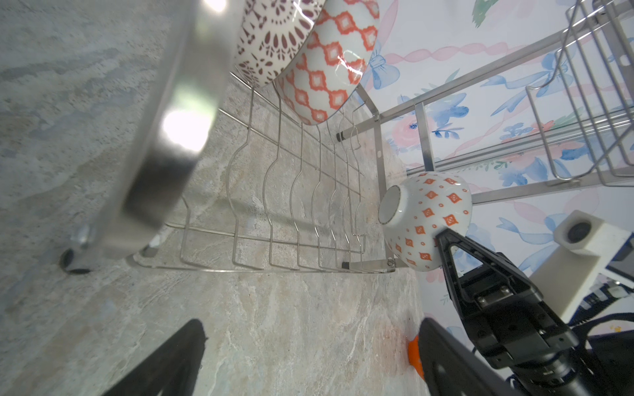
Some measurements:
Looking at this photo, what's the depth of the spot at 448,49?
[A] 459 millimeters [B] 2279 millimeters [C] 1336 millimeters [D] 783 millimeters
A
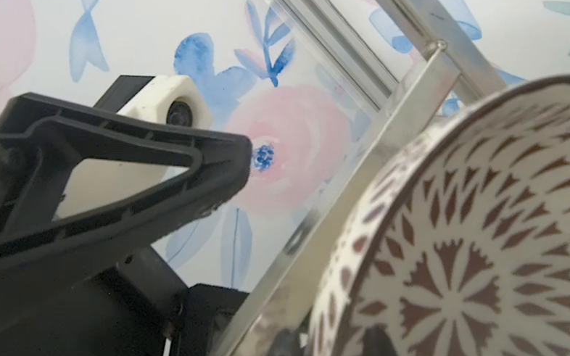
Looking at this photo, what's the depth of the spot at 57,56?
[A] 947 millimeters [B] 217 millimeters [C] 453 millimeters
C
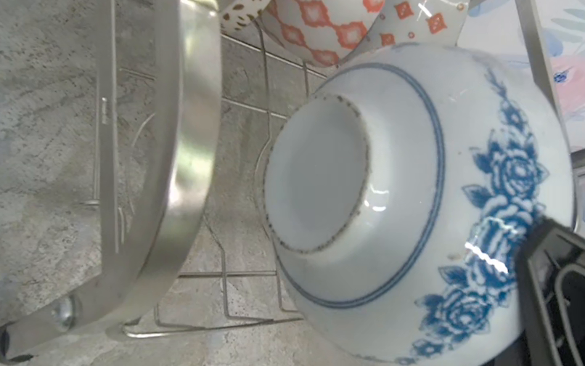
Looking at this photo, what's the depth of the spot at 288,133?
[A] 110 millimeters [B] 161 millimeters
B
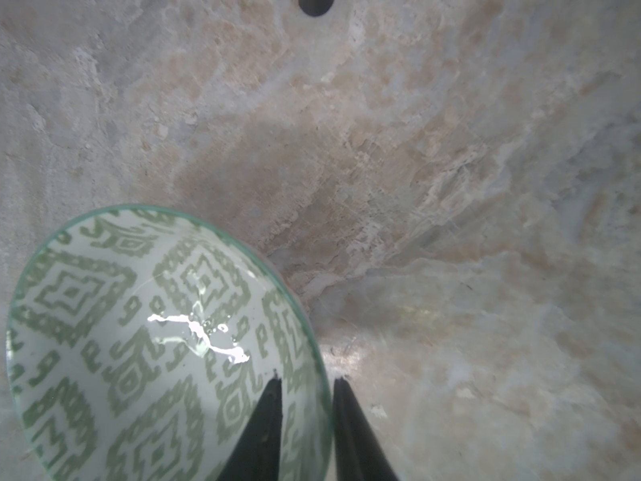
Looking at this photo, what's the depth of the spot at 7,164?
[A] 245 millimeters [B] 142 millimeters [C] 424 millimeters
B
